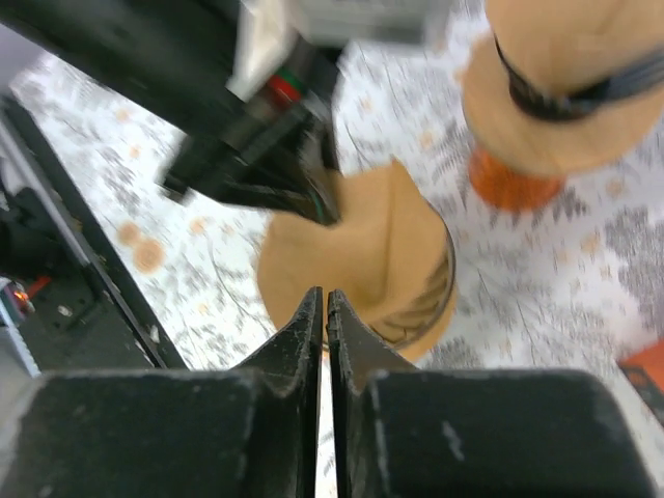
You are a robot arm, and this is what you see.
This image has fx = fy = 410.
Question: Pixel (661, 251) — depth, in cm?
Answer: 35.3 cm

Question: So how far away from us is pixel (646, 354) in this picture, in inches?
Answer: 12.8 in

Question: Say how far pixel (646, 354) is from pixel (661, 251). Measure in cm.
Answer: 9.4 cm

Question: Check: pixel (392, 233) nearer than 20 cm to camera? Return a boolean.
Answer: false

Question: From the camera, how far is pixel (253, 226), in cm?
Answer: 44.3 cm

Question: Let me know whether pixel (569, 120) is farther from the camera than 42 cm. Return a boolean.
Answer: false

